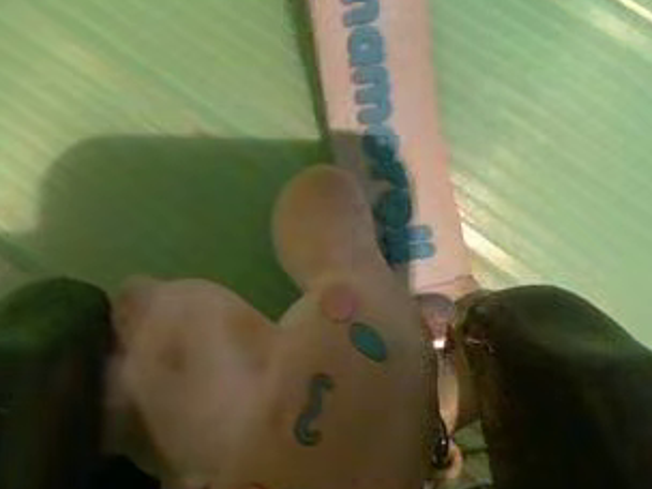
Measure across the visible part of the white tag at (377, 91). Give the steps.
Real size ≈ 1.4 cm
Endpoints: (324, 100), (434, 83)
Apparent size = √((434 − 324)² + (100 − 83)²) = 111 px
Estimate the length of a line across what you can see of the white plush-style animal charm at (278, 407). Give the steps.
Real size ≈ 3.4 cm
Endpoints: (111, 389), (439, 426)
Apparent size = √((439 − 111)² + (426 − 389)²) = 330 px
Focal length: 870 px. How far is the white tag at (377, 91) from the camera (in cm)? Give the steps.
Distance from the camera = focal length × real size ÷ apparent size = 870 × 1.4 ÷ 111 = 11.0 cm
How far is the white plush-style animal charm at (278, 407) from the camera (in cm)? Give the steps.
Distance from the camera = focal length × real size ÷ apparent size = 870 × 3.4 ÷ 330 = 9.0 cm
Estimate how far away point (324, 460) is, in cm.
8.2
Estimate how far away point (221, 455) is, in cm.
8.5
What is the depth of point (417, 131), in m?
0.111
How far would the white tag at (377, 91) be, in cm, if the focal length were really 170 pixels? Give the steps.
Distance from the camera = focal length × real size ÷ apparent size = 170 × 1.4 ÷ 111 = 2.1 cm
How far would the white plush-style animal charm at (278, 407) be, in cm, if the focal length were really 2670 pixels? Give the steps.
Distance from the camera = focal length × real size ÷ apparent size = 2670 × 3.4 ÷ 330 = 27.5 cm
